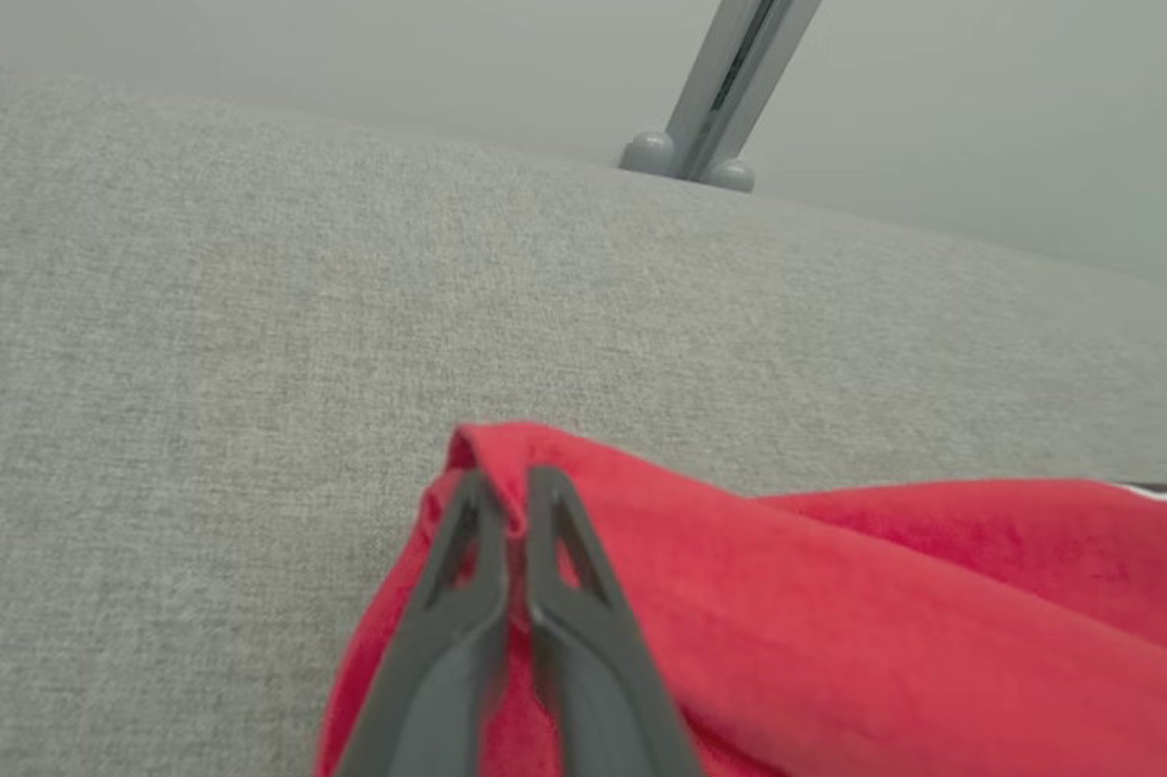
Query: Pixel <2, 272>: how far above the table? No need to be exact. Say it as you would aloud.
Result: zero centimetres
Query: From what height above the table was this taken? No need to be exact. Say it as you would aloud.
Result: twelve centimetres
